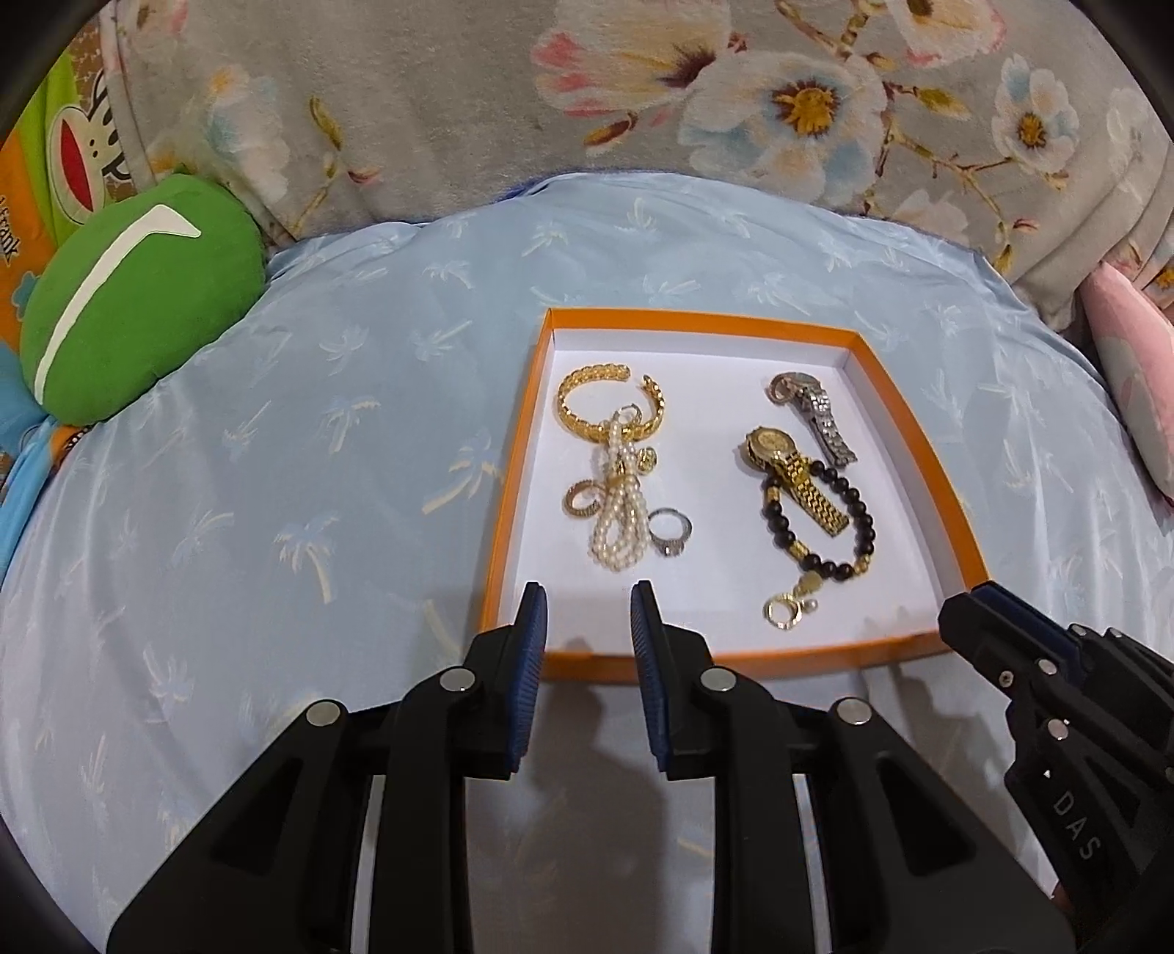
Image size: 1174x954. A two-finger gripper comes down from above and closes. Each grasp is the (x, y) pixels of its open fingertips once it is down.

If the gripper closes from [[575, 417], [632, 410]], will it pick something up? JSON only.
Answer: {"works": false, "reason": "misses"}

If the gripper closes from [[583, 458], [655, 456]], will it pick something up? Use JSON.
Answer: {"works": true}

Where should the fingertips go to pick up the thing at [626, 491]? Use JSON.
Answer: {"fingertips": [[584, 461], [652, 454]]}

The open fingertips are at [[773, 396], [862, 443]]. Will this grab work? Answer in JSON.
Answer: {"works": false, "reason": "slips"}

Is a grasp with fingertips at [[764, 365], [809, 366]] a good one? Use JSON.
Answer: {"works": false, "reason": "misses"}

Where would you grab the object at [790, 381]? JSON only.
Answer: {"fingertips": [[792, 419], [842, 420]]}

